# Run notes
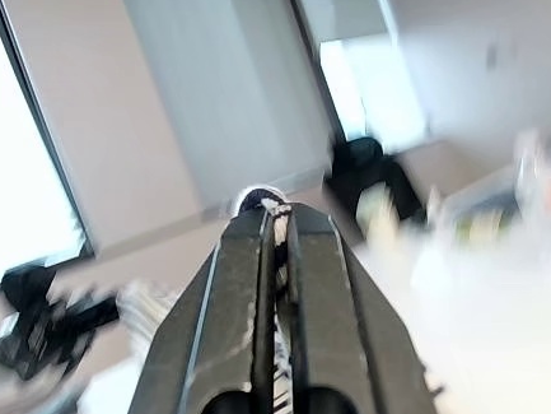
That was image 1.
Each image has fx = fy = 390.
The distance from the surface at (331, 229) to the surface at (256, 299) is 2.1 centimeters.
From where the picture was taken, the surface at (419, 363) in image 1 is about 5.9 centimeters away.
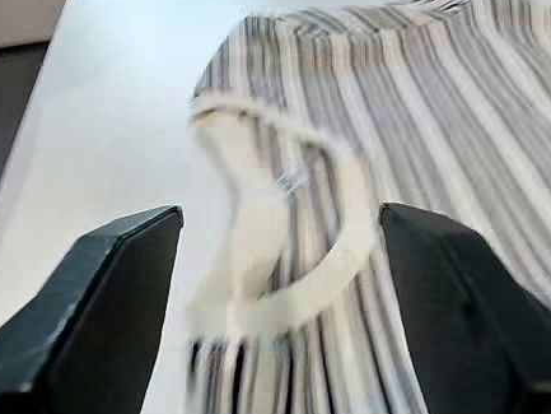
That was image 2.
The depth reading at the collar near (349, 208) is 20.0 centimeters.
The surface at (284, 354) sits 16.6 centimeters from the camera.
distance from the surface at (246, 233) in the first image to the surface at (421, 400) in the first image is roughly 4.0 centimeters
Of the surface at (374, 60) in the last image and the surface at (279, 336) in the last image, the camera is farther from the surface at (374, 60) in the last image.
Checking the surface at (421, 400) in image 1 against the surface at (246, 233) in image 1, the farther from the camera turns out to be the surface at (246, 233) in image 1.
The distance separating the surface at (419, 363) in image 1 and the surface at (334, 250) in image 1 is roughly 2.2 centimeters.
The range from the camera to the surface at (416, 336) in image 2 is 8.0 centimeters.
